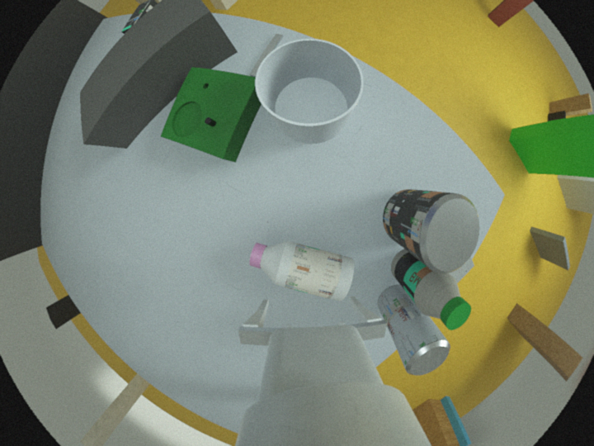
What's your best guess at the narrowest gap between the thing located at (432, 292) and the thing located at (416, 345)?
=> 0.005 metres
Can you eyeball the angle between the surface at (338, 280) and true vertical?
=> 72°
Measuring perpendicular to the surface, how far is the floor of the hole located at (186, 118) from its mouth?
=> 0.006 metres
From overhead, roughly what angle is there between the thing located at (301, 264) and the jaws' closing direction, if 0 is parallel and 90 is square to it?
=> 16°
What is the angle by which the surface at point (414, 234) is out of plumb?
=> 0°
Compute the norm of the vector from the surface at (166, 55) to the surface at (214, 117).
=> 0.118 metres
